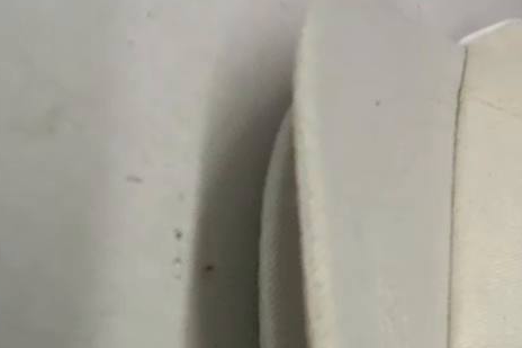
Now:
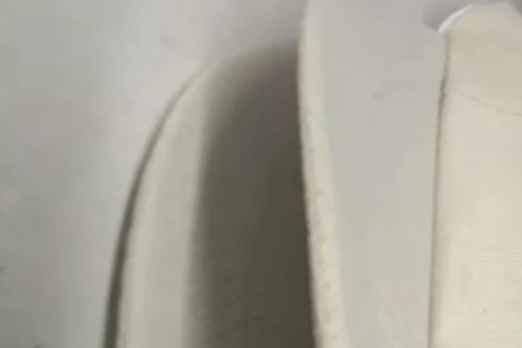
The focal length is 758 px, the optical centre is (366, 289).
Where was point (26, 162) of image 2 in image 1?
[192, 108]
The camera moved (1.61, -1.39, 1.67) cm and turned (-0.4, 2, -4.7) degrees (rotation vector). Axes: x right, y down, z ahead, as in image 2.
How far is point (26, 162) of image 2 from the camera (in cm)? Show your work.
In image 1: (192, 108)
Lens distortion: small, but non-square pixels can throw off triangulation
Depth ≈ 10.1 cm
